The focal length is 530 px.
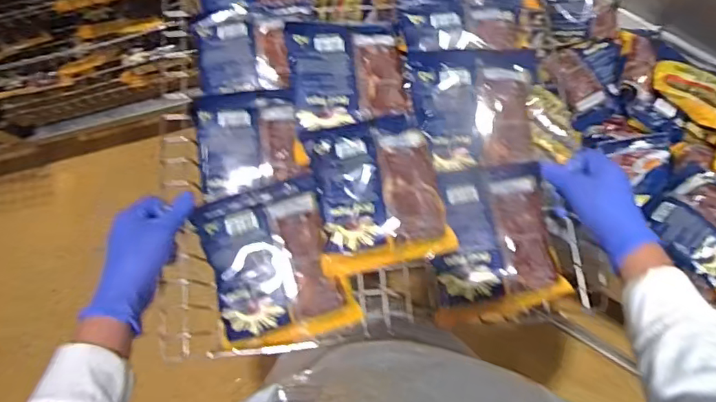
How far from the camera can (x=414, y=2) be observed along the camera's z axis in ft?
2.12

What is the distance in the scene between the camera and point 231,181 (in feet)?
1.94

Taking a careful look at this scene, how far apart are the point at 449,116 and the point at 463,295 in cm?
20.0

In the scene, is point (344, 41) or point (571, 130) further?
point (571, 130)

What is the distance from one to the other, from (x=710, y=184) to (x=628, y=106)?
163 millimetres

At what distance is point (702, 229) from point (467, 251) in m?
0.41

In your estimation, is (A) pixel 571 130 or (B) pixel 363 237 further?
(A) pixel 571 130

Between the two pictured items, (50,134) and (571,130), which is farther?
(50,134)

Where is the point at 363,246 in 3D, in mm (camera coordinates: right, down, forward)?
(6, 48, 582)

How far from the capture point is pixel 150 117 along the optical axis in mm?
1431

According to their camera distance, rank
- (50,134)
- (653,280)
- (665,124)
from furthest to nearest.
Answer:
(50,134), (665,124), (653,280)

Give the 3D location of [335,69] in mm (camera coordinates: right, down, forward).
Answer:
(-26, -154, 619)

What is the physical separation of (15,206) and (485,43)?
4.724 feet

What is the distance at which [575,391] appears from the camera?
51.92 inches

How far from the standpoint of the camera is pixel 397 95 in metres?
0.62

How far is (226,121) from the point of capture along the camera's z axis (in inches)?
23.29

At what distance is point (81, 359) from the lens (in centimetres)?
45.1

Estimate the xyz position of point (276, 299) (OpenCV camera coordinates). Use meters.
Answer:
(-0.084, 0.102, 0.564)

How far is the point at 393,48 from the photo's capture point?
62.6 cm

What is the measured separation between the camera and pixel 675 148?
841 millimetres

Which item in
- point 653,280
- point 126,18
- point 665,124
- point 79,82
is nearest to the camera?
point 653,280

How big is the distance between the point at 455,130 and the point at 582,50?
0.40m

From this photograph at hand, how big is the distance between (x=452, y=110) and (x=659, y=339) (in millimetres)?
307
